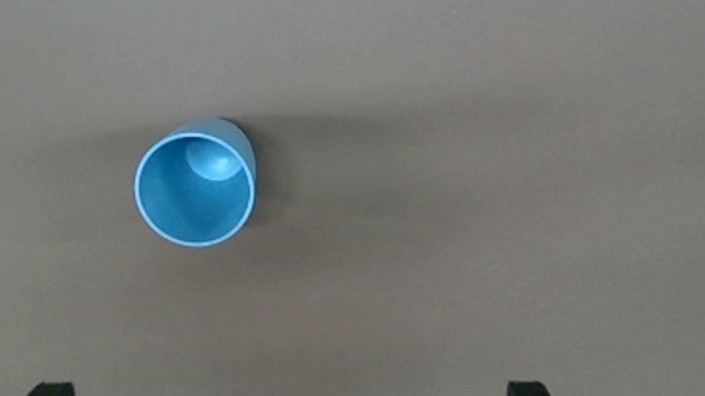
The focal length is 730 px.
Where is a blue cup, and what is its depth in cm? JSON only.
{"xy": [194, 179], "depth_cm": 56.9}
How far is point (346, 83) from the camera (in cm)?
56.3
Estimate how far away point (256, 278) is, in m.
0.602
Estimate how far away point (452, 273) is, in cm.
60.6
